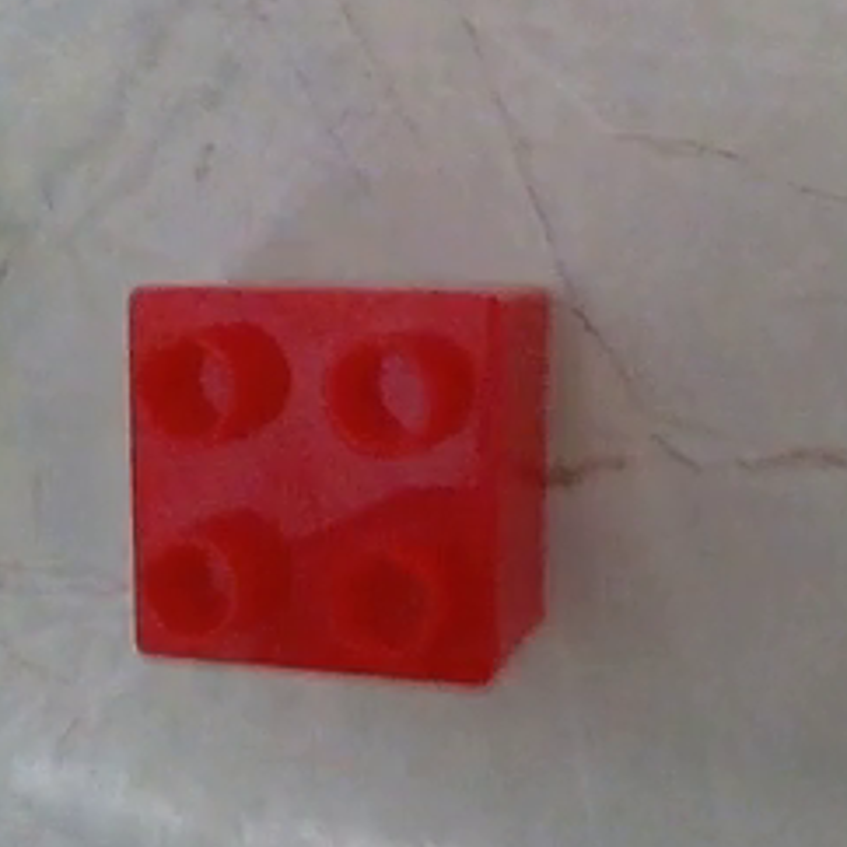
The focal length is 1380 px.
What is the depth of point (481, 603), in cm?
10.7
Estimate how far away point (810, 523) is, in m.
0.120
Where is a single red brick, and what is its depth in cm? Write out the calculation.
Position in the image: (337, 477)
Edge pixels: (131, 486), (544, 486)
Span in the image = 544 - 131 = 413 px
Actual span ≈ 3.5 cm
Distance from the camera = focal length * actual span / span in the image = 1380 * 3.5 / 413 = 11.7 cm
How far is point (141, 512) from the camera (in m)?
0.114
